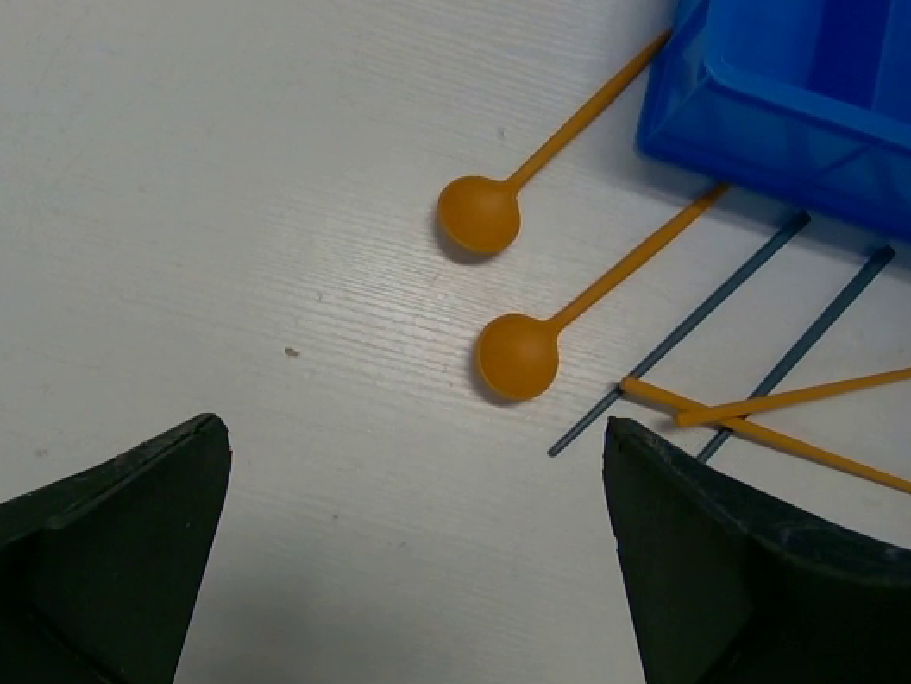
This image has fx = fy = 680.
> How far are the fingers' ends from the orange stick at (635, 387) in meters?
0.206
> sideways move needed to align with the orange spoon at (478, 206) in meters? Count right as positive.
+0.024
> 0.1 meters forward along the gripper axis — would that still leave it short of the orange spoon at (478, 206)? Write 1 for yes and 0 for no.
1
